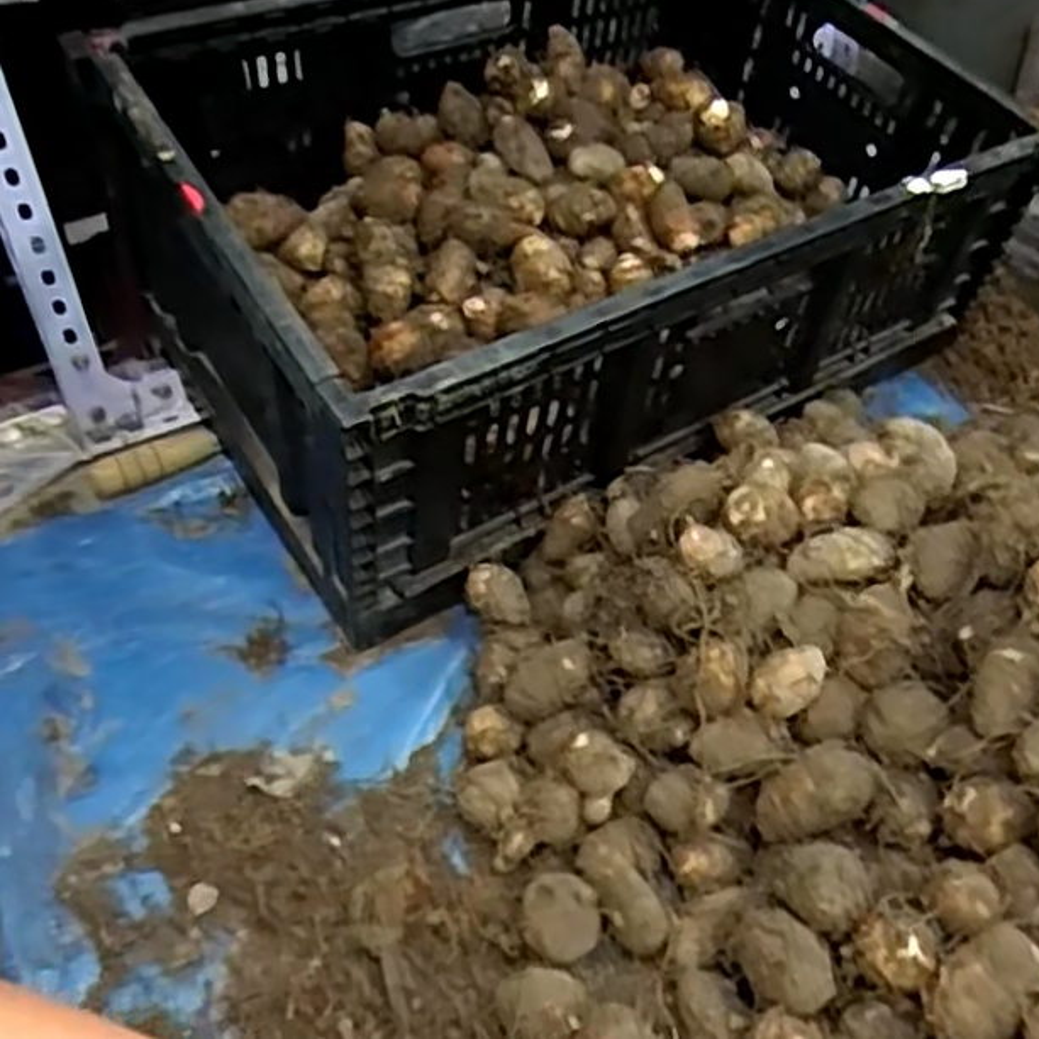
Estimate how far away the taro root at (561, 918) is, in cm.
54.5
